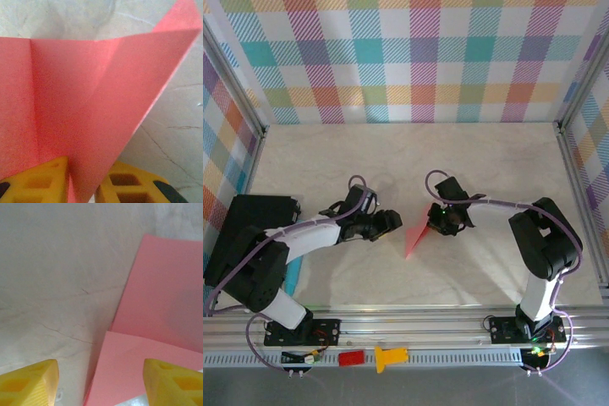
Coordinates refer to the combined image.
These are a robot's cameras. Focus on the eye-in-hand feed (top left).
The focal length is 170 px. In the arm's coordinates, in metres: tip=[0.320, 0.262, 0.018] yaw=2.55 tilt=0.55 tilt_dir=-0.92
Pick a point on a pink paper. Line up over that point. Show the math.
Pink paper: at (70, 106)
Where the gripper would land: (80, 164)
Offset right in the picture ≈ -0.006 m
Offset up in the picture ≈ 0.034 m
Picture right, in the arm's axes = (cos(yaw), sin(yaw)) = (cos(2.55), sin(2.55)) = (-0.830, 0.558)
Picture up, in the arm's axes = (-sin(yaw), cos(yaw)) = (-0.558, -0.830)
Move = offset right × picture right + offset up × picture up = -0.006 × (-0.830, 0.558) + 0.034 × (-0.558, -0.830) = (-0.014, -0.032) m
Goal = tip + move = (0.320, 0.262) + (-0.014, -0.032) = (0.306, 0.230) m
Distance to move = √((-0.014)² + (-0.032)²) = 0.035 m
Lined up before the move (within 0.02 m)? 0.035 ≥ 0.02, so no
